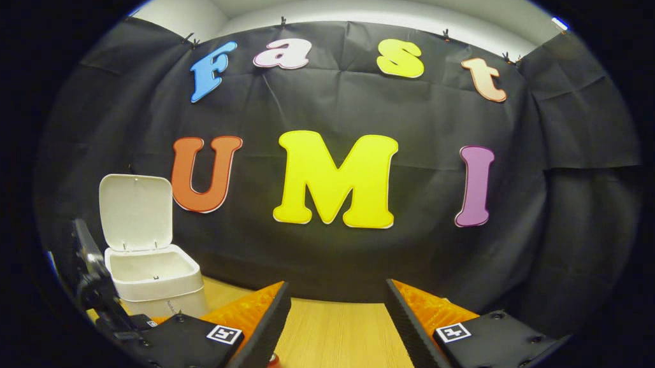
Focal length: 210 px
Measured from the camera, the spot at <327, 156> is 25.5 in away.
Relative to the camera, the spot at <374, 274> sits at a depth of 25.6 in.
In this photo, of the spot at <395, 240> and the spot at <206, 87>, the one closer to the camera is the spot at <395, 240>.
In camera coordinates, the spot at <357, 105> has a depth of 25.7 in.
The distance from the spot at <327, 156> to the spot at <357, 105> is 9.1 in.
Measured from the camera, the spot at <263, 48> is 28.1 in away.
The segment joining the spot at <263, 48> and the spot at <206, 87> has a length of 12.9 in.
